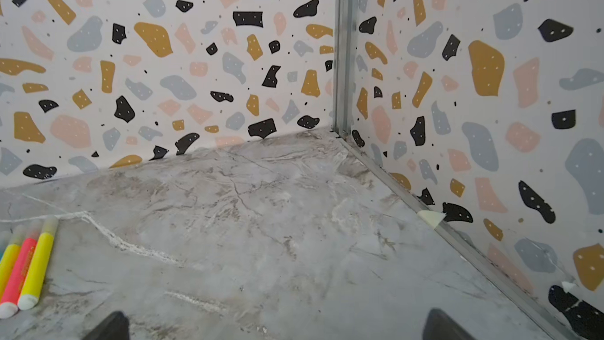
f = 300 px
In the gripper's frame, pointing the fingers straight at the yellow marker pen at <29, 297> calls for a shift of 233 mm to the left and 155 mm down.
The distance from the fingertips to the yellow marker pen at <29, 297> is 312 mm.
